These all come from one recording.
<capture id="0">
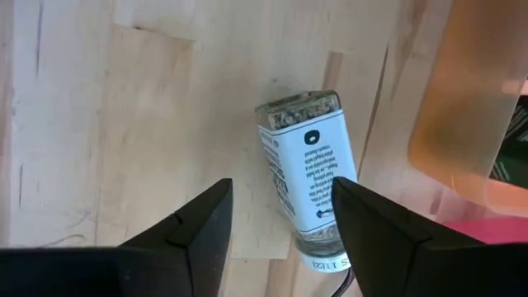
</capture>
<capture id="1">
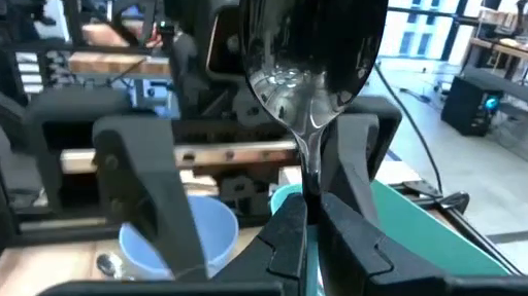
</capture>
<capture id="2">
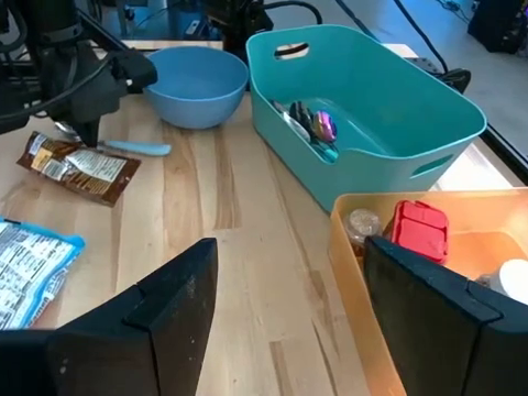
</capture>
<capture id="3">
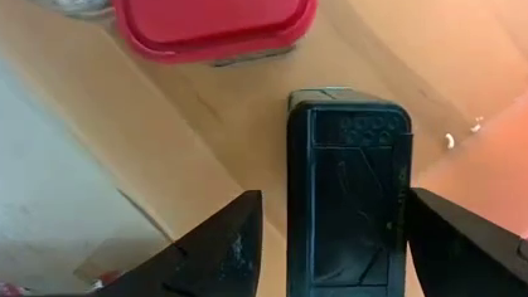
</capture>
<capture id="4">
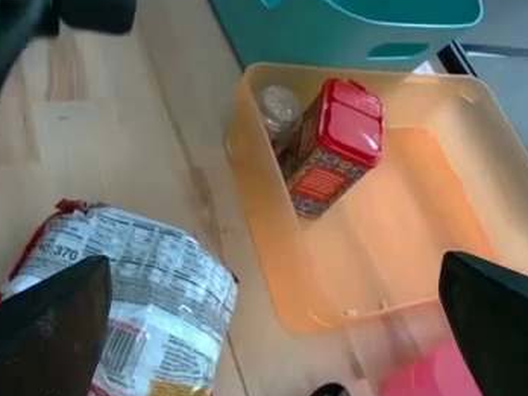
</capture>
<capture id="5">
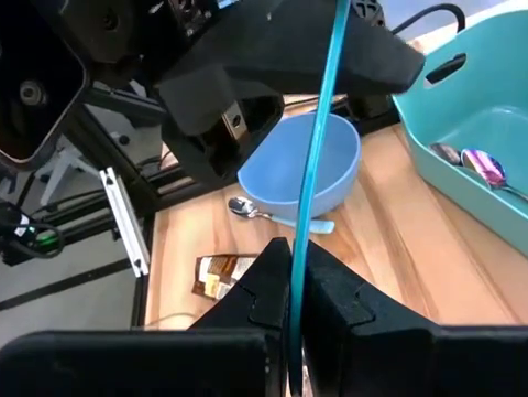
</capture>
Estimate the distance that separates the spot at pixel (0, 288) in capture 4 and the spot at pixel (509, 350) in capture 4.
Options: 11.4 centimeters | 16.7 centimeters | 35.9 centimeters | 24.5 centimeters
24.5 centimeters
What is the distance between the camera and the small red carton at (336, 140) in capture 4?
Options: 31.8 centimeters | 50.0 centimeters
31.8 centimeters
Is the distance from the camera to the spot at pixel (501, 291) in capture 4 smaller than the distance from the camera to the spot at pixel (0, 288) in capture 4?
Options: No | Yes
Yes
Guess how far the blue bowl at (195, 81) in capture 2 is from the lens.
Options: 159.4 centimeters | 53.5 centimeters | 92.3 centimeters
53.5 centimeters
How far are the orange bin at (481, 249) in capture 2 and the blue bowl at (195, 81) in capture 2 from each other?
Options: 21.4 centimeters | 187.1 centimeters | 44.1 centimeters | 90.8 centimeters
44.1 centimeters
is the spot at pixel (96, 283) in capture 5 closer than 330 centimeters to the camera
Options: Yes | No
Yes
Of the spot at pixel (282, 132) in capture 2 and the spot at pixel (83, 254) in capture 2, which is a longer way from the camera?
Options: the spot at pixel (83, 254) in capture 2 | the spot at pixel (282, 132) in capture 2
the spot at pixel (282, 132) in capture 2
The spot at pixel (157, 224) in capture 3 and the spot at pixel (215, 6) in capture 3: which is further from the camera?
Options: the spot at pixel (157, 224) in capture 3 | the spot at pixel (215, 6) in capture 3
the spot at pixel (157, 224) in capture 3
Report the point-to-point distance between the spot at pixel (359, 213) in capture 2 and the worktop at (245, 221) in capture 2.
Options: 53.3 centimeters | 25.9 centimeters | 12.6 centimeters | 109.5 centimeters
12.6 centimeters
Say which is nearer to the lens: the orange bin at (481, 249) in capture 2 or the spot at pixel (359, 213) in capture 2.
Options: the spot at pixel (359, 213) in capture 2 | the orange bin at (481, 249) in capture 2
the spot at pixel (359, 213) in capture 2
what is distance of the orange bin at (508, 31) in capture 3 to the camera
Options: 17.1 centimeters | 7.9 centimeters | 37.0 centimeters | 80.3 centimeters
17.1 centimeters
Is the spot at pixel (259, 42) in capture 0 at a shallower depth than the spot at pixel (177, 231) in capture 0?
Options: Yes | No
No
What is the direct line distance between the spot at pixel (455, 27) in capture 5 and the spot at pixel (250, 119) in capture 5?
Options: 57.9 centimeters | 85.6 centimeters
57.9 centimeters
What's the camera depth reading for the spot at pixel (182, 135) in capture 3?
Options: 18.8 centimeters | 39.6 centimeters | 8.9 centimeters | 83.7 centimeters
18.8 centimeters
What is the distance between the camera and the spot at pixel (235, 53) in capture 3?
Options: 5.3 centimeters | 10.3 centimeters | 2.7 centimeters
10.3 centimeters
